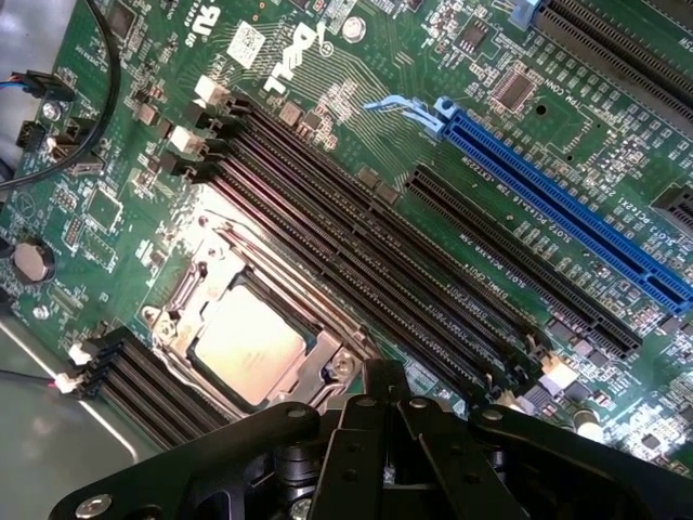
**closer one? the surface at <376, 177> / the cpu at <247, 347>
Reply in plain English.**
The surface at <376, 177> sits closer.

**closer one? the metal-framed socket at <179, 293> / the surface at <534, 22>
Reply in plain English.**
The surface at <534, 22> sits closer.

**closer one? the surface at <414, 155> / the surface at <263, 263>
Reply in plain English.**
The surface at <414, 155> sits closer.

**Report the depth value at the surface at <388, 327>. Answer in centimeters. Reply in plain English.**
Roughly 15.9 centimeters from the viewpoint.

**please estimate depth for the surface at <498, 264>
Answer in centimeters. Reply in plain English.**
I'd say 14.7 centimeters.

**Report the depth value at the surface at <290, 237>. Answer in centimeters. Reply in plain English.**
Around 16.3 centimeters.

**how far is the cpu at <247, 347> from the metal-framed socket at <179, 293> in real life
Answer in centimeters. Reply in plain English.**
Roughly 3.9 centimeters in a straight line.

